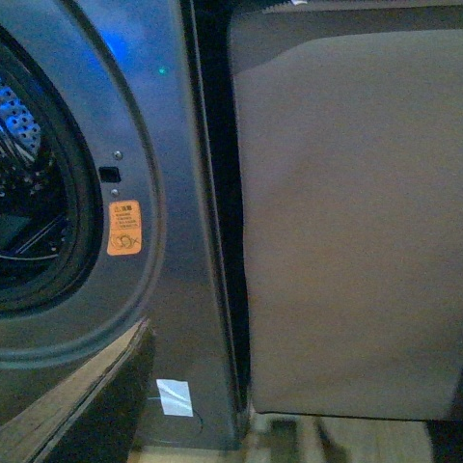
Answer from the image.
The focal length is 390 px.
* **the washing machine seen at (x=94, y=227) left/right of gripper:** Left.
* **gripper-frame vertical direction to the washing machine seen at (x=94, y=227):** Down.
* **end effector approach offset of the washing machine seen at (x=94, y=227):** 25.6 centimetres.
